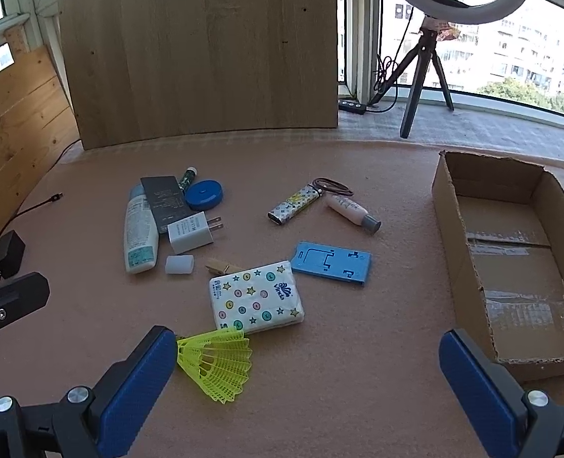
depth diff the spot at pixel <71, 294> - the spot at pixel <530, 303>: 0.079 m
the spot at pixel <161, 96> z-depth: 0.512 m
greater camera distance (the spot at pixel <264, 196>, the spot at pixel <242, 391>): the spot at pixel <264, 196>
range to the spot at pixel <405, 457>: 0.176 m
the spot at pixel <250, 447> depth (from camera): 0.198 m
